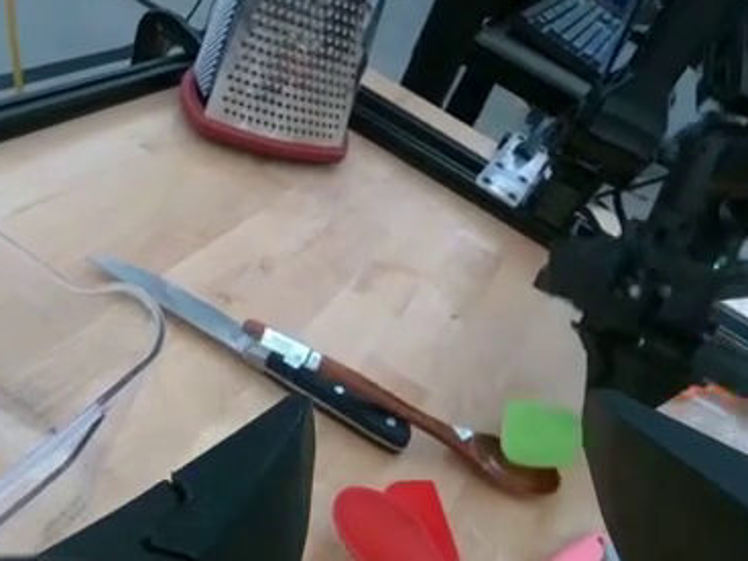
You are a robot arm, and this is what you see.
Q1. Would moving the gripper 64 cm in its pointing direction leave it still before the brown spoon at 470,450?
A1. no

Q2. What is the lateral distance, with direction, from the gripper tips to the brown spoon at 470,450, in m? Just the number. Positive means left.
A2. -0.043

